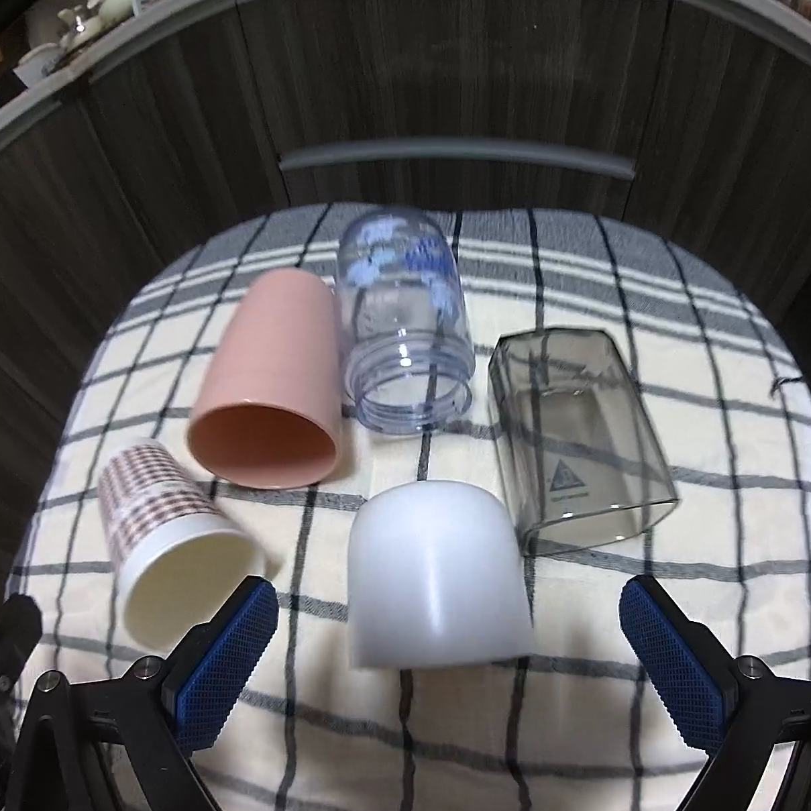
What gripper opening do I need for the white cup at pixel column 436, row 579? Around 6.2cm across.
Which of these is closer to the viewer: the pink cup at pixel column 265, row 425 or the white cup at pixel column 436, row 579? The white cup is the nearer one.
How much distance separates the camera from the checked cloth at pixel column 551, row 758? 14.7cm or so.
